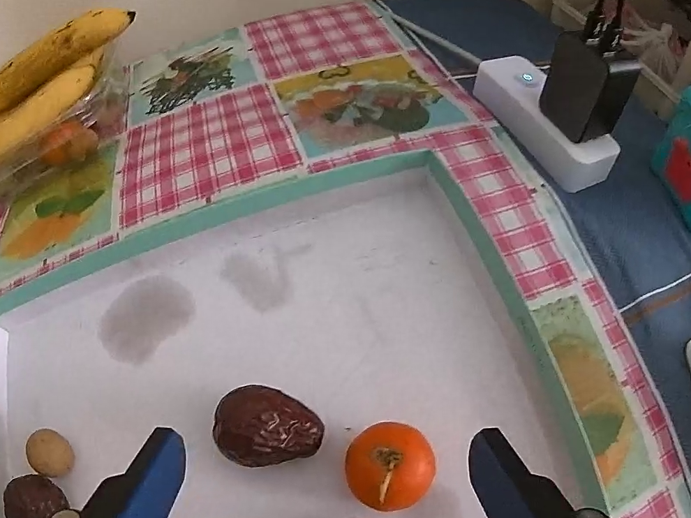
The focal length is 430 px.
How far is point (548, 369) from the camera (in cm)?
16.6
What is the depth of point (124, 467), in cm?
18.9
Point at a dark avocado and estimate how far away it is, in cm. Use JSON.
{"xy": [35, 504], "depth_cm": 15.6}
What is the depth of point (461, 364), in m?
0.195
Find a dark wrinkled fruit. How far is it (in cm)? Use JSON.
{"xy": [267, 425], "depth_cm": 16.4}
